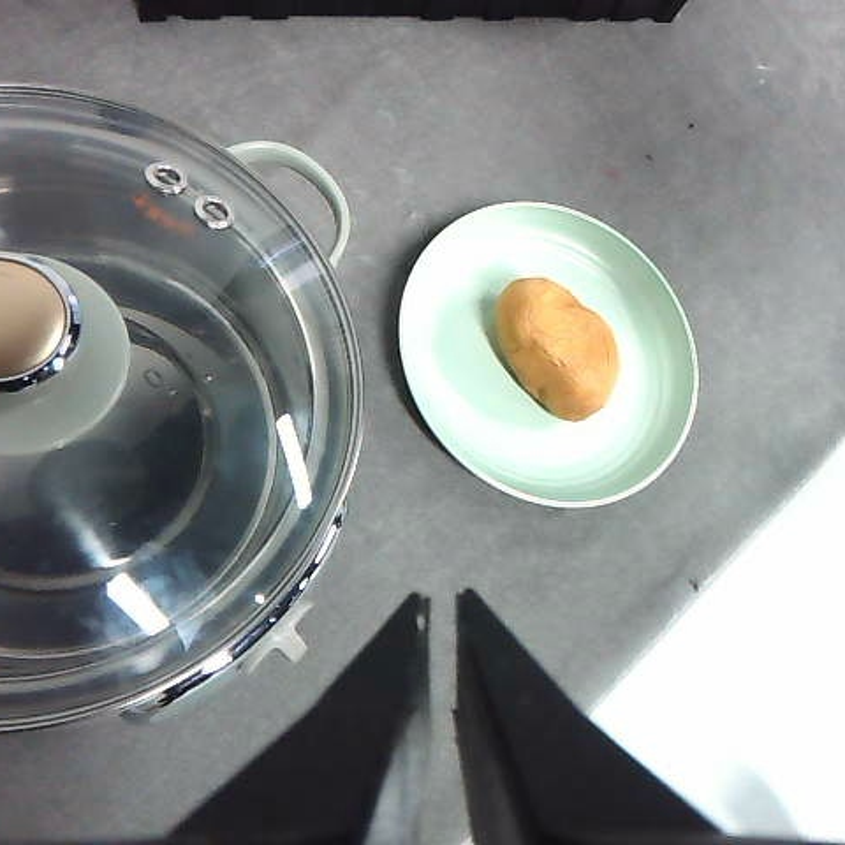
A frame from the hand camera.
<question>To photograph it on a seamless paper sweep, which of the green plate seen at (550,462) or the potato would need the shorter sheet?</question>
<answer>The potato.</answer>
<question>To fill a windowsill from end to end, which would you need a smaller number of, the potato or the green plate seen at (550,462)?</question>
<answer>The green plate.</answer>
